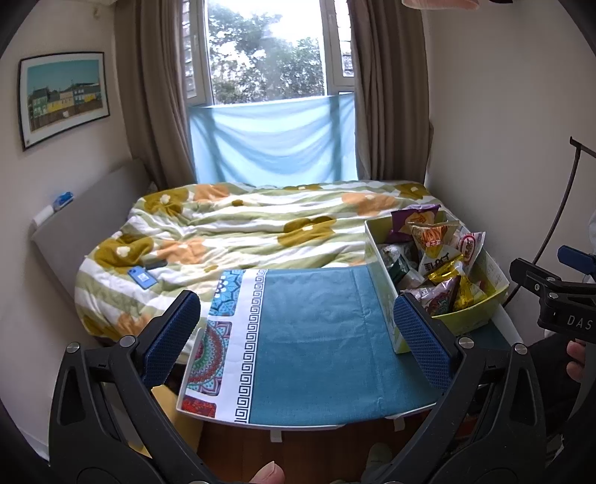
<question>Say the depth of the small table near <283, 423>. Give it in m. Answer in JSON.</question>
<answer>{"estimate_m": 0.27}</answer>
<question>In this image, which is closer: the blue cloth near <316, 335> or the spot at <227, 94>? Answer in JSON.</question>
<answer>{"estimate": "blue cloth near <316, 335>"}</answer>
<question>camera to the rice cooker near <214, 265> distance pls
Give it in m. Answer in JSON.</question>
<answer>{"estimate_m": null}</answer>
